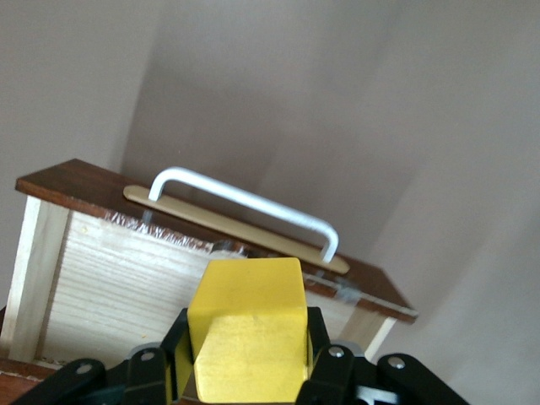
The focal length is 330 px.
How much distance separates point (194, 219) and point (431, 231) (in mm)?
349

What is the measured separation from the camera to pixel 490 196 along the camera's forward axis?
1.450 feet

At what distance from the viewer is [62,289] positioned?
320 mm

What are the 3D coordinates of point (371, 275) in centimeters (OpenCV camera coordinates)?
(9.6, 6.9, 31.2)

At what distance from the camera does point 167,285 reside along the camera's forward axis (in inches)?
12.86

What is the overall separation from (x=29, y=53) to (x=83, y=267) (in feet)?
0.797

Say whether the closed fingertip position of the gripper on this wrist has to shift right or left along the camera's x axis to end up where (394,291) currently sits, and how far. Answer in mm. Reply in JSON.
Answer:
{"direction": "right", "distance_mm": 124}

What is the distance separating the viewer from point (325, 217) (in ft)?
1.453

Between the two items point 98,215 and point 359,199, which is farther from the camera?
point 359,199

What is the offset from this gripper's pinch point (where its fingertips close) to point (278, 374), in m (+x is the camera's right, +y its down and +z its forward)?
(0.014, 0.012, -0.027)

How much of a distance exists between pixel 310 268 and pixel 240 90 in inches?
8.79

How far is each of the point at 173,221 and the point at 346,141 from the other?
0.804 feet

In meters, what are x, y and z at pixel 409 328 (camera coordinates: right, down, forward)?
(0.221, 0.201, 0.521)

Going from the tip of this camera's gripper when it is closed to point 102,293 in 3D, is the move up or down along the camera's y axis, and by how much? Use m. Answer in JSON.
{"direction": "down", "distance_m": 0.030}

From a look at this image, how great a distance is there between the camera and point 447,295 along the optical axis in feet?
1.646

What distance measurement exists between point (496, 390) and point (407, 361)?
665 millimetres

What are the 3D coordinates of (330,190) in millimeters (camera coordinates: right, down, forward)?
(76, -18, 429)

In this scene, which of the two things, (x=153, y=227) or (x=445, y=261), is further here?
(x=445, y=261)

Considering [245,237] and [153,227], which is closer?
[153,227]

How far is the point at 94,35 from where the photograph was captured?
34.8 cm

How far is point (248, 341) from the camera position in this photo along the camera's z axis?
0.133 metres

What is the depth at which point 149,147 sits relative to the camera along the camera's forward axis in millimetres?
396

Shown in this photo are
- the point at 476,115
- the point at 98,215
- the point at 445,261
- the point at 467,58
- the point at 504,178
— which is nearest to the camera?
the point at 98,215

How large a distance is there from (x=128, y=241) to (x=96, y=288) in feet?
0.209

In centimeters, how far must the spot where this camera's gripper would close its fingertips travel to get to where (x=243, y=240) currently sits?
10.9

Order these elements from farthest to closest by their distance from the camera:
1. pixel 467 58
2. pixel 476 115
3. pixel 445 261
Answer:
pixel 445 261 → pixel 476 115 → pixel 467 58

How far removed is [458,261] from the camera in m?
0.479
